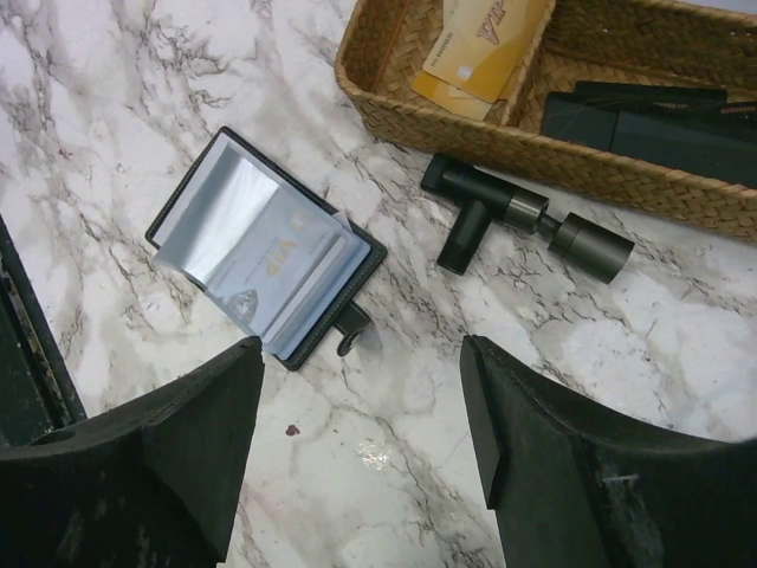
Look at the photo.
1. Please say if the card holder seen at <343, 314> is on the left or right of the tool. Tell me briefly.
Relative to the gripper, the card holder seen at <343, 314> is on the left.
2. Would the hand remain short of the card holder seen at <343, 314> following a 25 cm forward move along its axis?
nope
